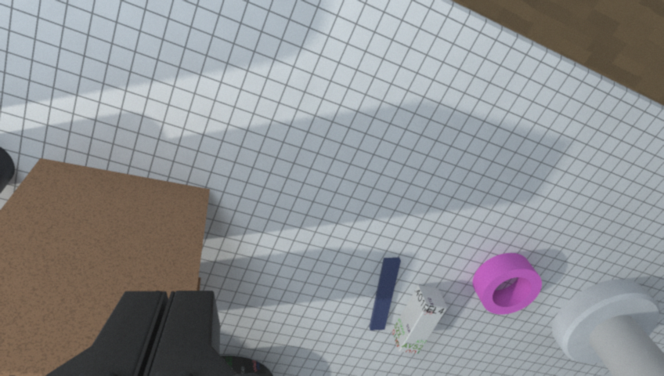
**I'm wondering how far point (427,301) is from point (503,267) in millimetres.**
64

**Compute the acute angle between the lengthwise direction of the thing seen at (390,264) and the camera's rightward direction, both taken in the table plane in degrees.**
84

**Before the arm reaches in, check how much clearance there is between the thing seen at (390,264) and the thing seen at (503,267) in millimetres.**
67

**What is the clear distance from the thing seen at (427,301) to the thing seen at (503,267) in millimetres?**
29

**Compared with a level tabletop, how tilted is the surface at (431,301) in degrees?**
89

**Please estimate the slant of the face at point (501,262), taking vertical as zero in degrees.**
0

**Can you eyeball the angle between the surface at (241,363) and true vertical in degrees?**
0

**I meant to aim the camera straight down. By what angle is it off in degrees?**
33

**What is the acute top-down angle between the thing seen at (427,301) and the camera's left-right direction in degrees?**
70

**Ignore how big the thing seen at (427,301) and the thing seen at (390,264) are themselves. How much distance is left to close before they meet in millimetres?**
9

